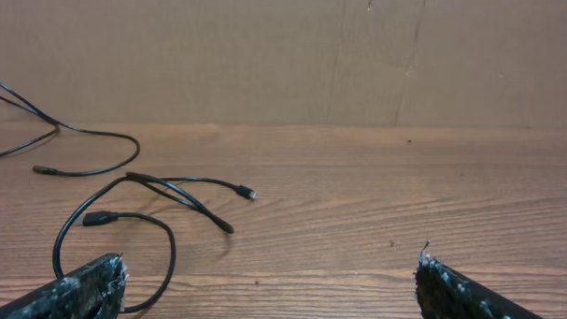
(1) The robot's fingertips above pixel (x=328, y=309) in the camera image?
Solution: Yes.
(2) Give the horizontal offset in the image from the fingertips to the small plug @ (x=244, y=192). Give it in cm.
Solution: Left: 4.2 cm.
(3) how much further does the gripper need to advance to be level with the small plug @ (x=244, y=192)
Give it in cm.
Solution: Approximately 28.0 cm.
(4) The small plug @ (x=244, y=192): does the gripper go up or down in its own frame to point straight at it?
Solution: Down.
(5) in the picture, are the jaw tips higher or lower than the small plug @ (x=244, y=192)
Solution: Lower.
